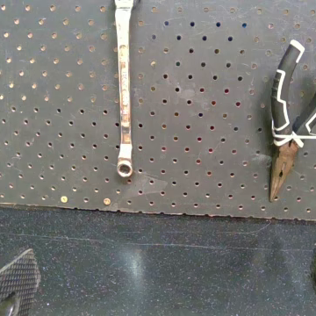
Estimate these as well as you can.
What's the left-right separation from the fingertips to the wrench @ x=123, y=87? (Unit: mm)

Estimate: 61 millimeters to the left.

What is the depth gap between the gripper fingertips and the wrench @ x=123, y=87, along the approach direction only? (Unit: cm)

Roughly 22.3 centimeters ahead of the tips.

